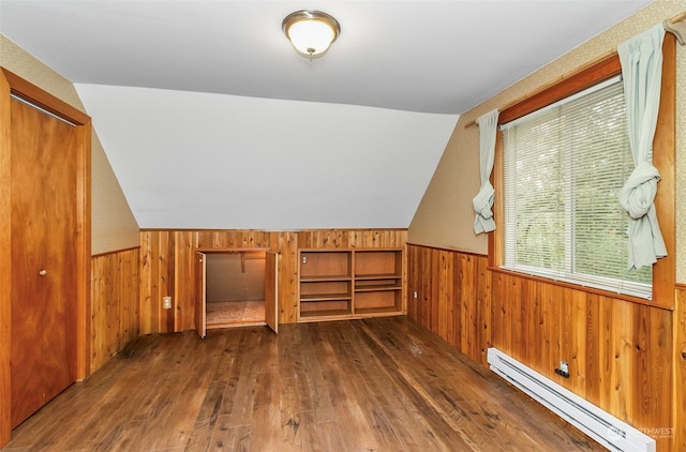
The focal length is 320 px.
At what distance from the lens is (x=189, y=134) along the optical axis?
3043mm

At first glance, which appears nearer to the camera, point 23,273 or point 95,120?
point 23,273

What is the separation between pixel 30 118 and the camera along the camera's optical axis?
2139 mm

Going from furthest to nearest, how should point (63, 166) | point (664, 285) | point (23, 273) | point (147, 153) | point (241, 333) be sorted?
point (241, 333) > point (147, 153) > point (63, 166) > point (23, 273) > point (664, 285)

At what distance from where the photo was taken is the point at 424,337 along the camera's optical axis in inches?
143

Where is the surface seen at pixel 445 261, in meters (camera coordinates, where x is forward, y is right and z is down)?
(3.56, 1.13, 0.40)

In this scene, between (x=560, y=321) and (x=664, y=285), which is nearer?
(x=664, y=285)

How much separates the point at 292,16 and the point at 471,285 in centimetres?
267

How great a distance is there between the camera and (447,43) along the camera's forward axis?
6.56ft

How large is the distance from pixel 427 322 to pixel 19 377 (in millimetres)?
3656

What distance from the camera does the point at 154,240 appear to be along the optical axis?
3.89 metres

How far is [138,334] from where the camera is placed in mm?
3732

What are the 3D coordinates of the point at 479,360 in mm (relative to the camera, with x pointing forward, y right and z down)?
(2957, 1258, 1239)

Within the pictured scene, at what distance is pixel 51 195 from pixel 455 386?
3.34 metres

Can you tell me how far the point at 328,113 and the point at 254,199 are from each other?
1.40 meters

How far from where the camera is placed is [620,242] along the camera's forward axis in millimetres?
1877

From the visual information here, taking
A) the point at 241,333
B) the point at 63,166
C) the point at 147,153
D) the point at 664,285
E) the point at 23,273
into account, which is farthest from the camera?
the point at 241,333

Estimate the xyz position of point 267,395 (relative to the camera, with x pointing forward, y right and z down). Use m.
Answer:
(2.39, -0.56, 1.26)

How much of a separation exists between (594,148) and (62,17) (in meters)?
3.21

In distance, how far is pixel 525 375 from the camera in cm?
241

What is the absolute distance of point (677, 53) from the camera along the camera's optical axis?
1.58 metres

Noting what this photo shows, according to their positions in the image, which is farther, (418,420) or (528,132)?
(528,132)

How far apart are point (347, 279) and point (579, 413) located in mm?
2833
